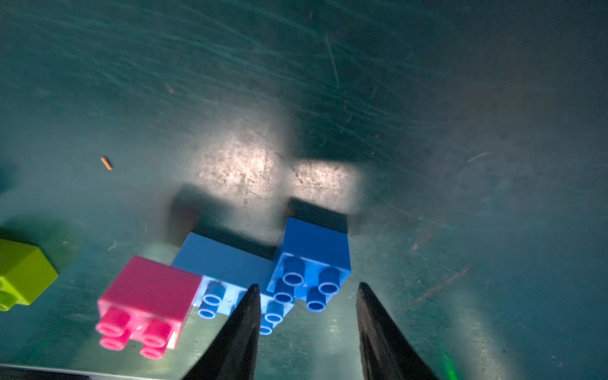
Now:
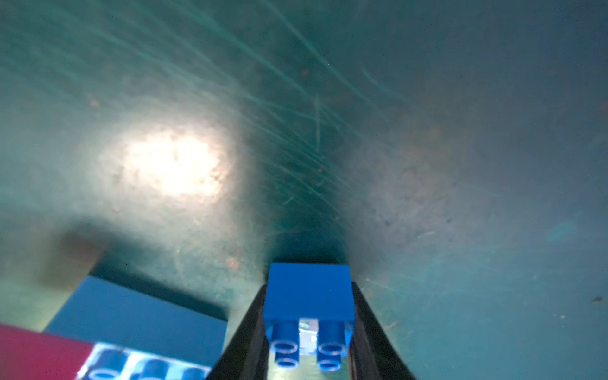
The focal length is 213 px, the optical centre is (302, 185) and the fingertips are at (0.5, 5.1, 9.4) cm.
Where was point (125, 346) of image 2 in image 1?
[221, 279]
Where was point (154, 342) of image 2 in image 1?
[238, 278]
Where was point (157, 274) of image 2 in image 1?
[235, 227]
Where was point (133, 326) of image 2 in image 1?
[223, 266]
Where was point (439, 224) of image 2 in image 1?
[492, 141]
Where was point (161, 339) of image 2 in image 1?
[242, 275]
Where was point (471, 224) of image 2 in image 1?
[535, 135]
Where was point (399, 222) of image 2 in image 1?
[442, 147]
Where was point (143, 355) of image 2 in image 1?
[235, 287]
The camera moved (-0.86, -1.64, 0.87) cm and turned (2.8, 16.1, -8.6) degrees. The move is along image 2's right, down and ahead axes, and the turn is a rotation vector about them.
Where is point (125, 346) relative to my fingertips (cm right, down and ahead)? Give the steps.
Same point in image 1: (221, 279)
Lens distortion: small
Corrected for the turn = (221, 279) rotated by (-2.8, -16.1, 8.6) degrees = (121, 289)
Parallax in y = 289 - 346 = -57 px
Pixels from centre = 289 - 185 = 104 px
Depth = (focal length × move down - pixels from centre × move ahead) / parallax = (213 × (-1.64) - 104 × 0.87) / (-57) = (-349.32 - 90.48) / (-57) = -439.8 / (-57) = 7.7 cm
Right of the camera ≈ -6.4 cm
Down from the camera ≈ 5.4 cm
Offset = (right, down, depth) - fingertips = (-6.4, 5.4, 7.7) - (0.5, 5.1, 9.4) = (-6.9, 0.3, -1.7) cm
Between the fingers? no
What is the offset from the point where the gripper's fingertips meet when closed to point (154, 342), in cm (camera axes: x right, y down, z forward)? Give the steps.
Same point in image 1: (238, 278)
Lens distortion: small
Corrected for the turn = (238, 278) rotated by (-2.8, -16.1, 8.6) degrees = (145, 289)
Parallax in y = 289 - 342 = -53 px
Pixels from centre = 289 - 185 = 104 px
Depth = (focal length × move down - pixels from centre × move ahead) / parallax = (213 × (-1.64) - 104 × 0.87) / (-53) = (-349.32 - 90.48) / (-53) = -439.8 / (-53) = 8.3 cm
Right of the camera ≈ -5.8 cm
Down from the camera ≈ 5.7 cm
Offset = (right, down, depth) - fingertips = (-5.8, 5.7, 8.3) - (0.5, 5.1, 9.4) = (-6.3, 0.6, -1.1) cm
Between the fingers? no
